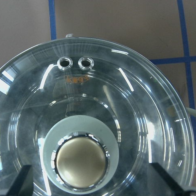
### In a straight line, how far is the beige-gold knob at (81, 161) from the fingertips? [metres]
Approximately 0.024 metres.

